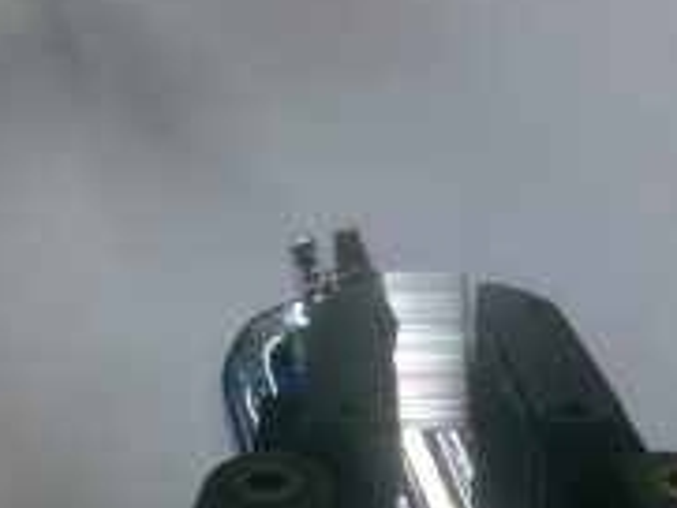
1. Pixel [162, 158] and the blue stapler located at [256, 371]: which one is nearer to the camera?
The closer one is the blue stapler located at [256, 371].
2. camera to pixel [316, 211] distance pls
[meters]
Maybe 0.224 meters.
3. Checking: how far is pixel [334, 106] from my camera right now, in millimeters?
About 250 millimeters from the camera.
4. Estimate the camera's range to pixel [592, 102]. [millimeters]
Estimated at 242 millimeters.
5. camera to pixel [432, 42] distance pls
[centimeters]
It's about 26.5 centimeters away.
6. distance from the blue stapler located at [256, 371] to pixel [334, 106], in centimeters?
Roughly 10.4 centimeters in a straight line.
